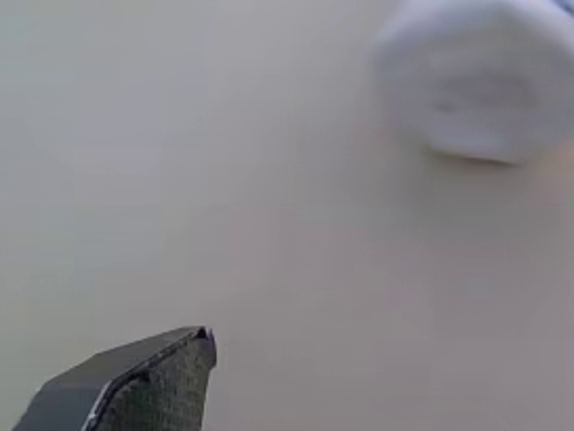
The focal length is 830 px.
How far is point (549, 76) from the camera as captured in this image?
0.167 meters

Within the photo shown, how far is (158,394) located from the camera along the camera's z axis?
84mm

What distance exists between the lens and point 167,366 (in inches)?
3.46

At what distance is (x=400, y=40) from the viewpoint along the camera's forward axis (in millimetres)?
171

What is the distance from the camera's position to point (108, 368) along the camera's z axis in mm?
81

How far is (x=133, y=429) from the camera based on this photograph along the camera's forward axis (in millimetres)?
76

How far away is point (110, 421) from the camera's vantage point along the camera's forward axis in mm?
72
